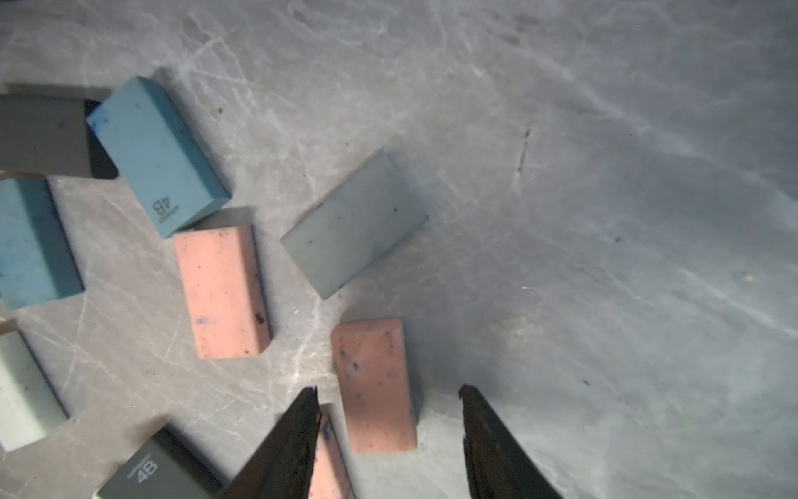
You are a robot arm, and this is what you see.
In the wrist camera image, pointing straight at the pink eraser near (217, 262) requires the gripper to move up.
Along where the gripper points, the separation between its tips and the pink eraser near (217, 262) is 2.1 centimetres.
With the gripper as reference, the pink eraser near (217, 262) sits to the left.
